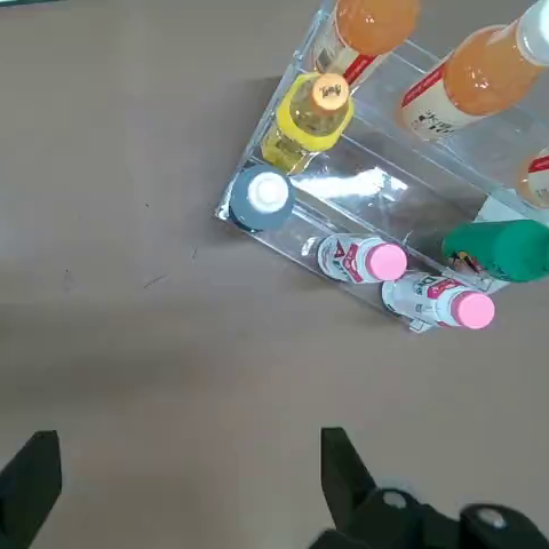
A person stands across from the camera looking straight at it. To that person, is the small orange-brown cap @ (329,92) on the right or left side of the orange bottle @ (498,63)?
Right

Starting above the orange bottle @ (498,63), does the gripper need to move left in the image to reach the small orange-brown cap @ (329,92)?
Yes

